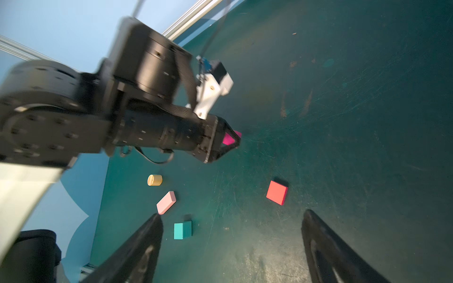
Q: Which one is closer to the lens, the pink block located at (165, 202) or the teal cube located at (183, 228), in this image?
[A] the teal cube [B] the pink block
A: A
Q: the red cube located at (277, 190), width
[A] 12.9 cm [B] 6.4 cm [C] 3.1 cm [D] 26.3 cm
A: C
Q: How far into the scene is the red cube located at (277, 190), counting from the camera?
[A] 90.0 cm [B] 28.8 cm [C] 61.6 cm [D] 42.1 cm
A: B
